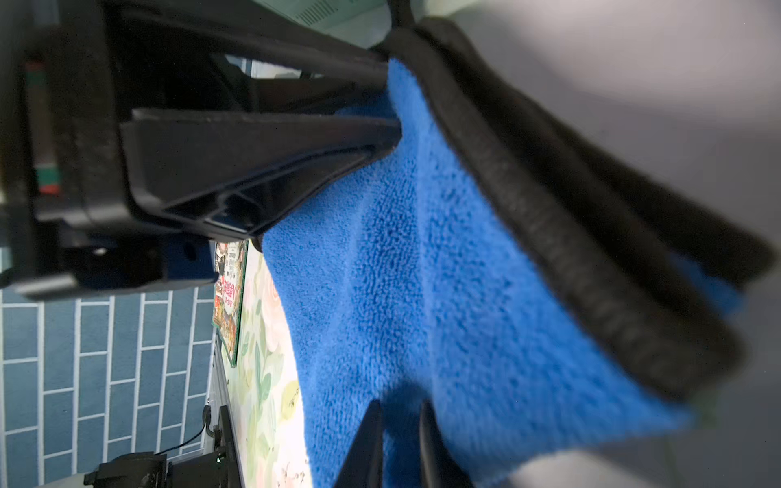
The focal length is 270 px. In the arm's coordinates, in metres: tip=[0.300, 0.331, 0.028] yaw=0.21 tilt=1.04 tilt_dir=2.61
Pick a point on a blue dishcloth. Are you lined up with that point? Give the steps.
Blue dishcloth: pixel (413, 232)
Where the gripper would land if lowered vertically: (396, 409)
Offset right in the image ~ 0.010 m
Offset up in the image ~ 0.056 m
Image right, in the arm's axes = (cos(yaw), sin(yaw)) = (cos(0.21), sin(0.21)) = (0.978, 0.208)
Image up, in the arm's axes = (-sin(yaw), cos(yaw)) = (-0.208, 0.978)
Move = offset right * image right + offset up * image up = 0.010 * (0.978, 0.208) + 0.056 * (-0.208, 0.978) = (-0.002, 0.057) m
Goal = tip + move = (0.300, 0.331) + (-0.002, 0.057) = (0.298, 0.388) m
Distance to move = sqrt((-0.002)**2 + 0.057**2) = 0.057 m
Lined up (within 0.02 m)? 0.057 >= 0.02, so no
